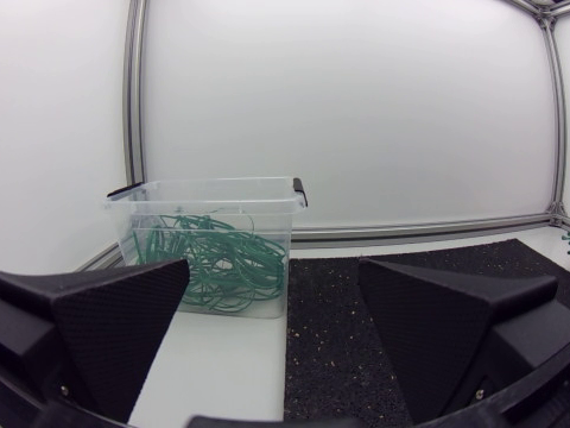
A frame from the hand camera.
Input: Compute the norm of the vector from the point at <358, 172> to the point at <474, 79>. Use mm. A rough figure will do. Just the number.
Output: 446
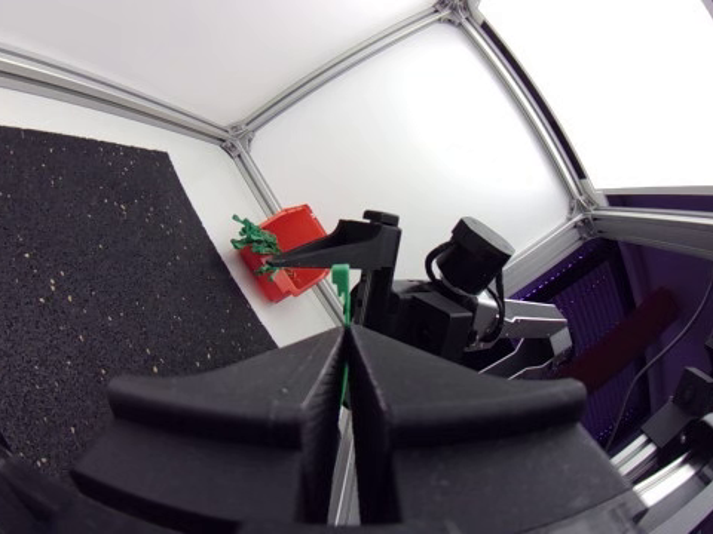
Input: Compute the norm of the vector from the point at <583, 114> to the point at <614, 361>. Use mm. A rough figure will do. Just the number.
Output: 2338
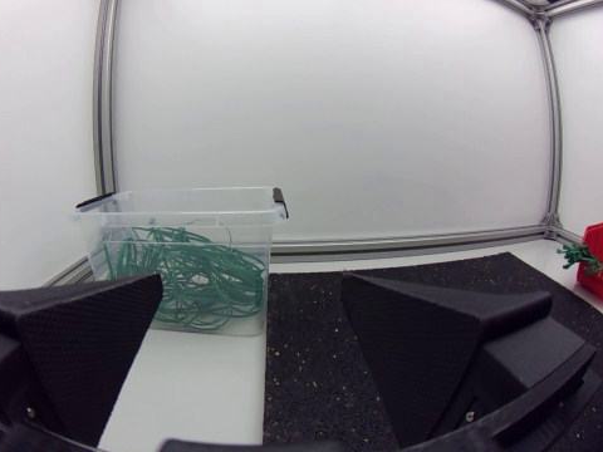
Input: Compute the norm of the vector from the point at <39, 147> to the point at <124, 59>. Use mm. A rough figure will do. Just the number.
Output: 315
